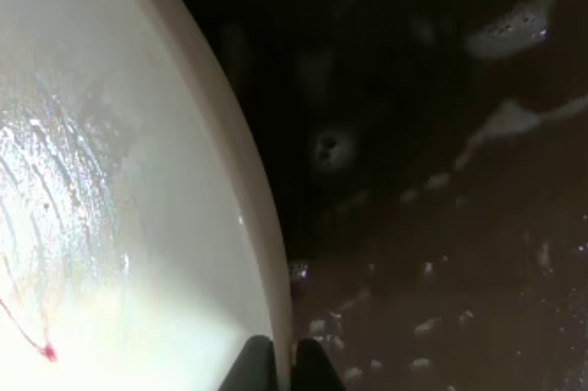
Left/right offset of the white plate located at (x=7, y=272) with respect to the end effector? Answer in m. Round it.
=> left 0.06 metres
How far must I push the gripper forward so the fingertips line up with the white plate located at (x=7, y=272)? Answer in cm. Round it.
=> 3 centimetres
